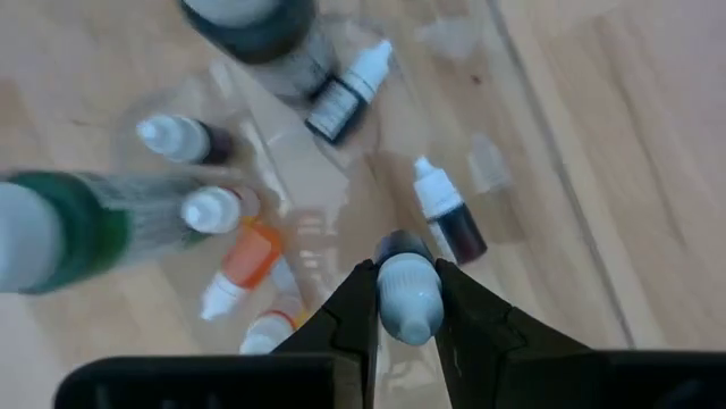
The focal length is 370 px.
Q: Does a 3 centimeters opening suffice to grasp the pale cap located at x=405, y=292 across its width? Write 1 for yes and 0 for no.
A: 1
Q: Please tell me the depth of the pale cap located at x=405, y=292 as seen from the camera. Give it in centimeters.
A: 7.9 centimeters
